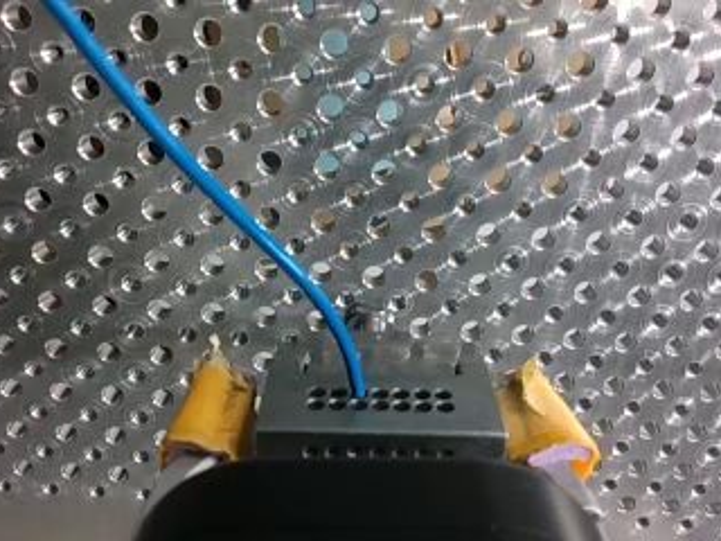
Let me know the depth of the spot at (x=377, y=332). (Unit: centimetres)
~26.3 centimeters
Estimate the camera's range to the spot at (x=350, y=104). (Unit: centimetres)
~22.9 centimeters
If you measured straight from the spot at (x=654, y=242) to the spot at (x=429, y=269) with a ruler, what would you get? (Unit: centimetres)
~8.3 centimeters
What's the depth to the spot at (x=429, y=269)? (Unit: centimetres)
~25.4 centimeters
What's the distance from my viewpoint to the spot at (x=43, y=213)? (Unit: centimetres)
~24.3 centimeters
Guess how far the spot at (x=433, y=152) is from the lens. (Unit: centimetres)
~23.6 centimeters
How far is the spot at (x=654, y=242) from me, looking through this camera? (Unit: centimetres)
~25.2 centimeters
